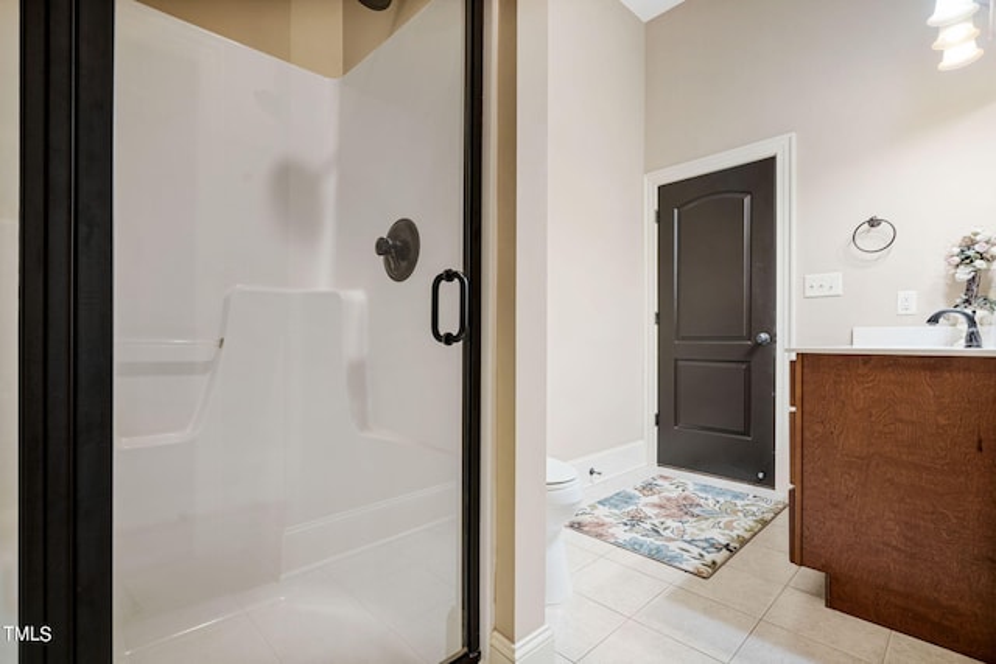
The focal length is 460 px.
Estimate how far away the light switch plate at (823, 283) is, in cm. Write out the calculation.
Endpoints: (803, 285), (842, 284)
True size ≈ 20.3 cm
Size in pixels = √((842 - 803)² + (285 - 284)²) = 39 px
Distance from the camera = focal length × true size / size in pixels = 460 × 20.3 / 39 = 239.4 cm
